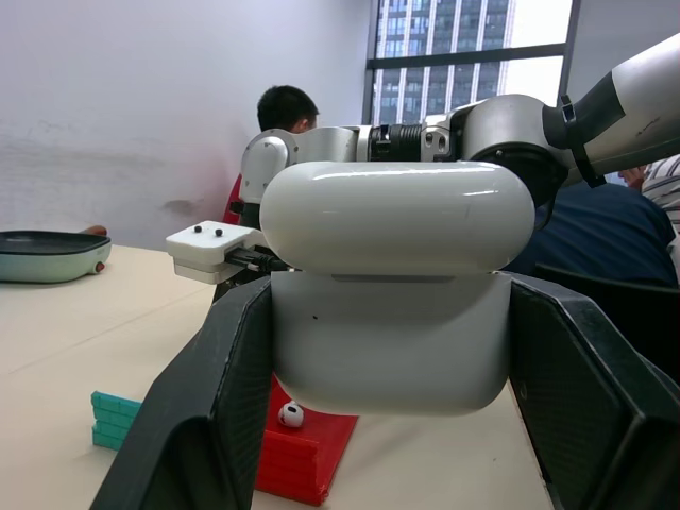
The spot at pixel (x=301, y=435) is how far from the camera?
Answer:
273 mm
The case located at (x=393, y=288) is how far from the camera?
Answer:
85 mm
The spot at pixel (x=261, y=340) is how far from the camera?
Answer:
83 mm
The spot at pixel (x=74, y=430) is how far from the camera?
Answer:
281 mm
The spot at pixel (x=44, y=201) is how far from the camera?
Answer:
882 mm
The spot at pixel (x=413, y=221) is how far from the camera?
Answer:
76 mm
